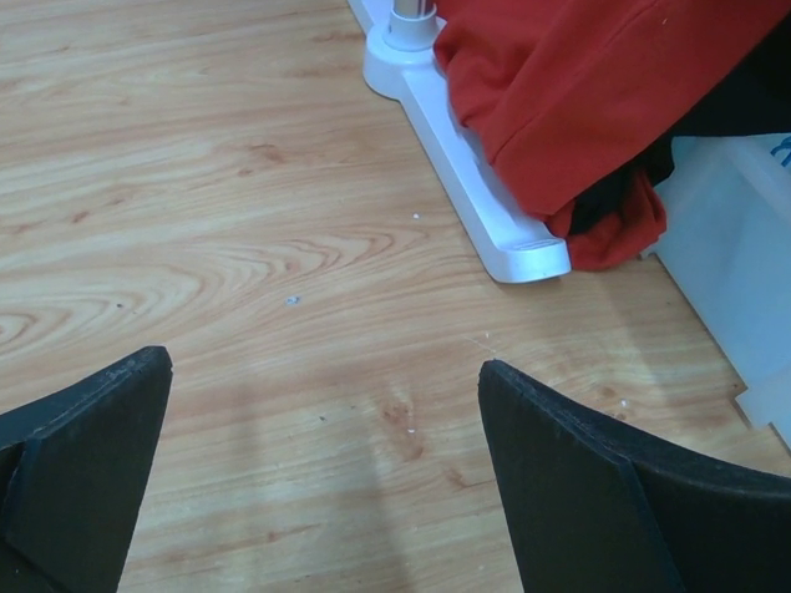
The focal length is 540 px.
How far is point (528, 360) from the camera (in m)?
0.242
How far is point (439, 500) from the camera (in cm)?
21.2
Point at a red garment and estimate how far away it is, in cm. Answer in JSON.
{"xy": [579, 70], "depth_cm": 18.4}
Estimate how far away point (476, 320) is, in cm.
25.5
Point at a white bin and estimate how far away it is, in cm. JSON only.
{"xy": [751, 244], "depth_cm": 21.0}
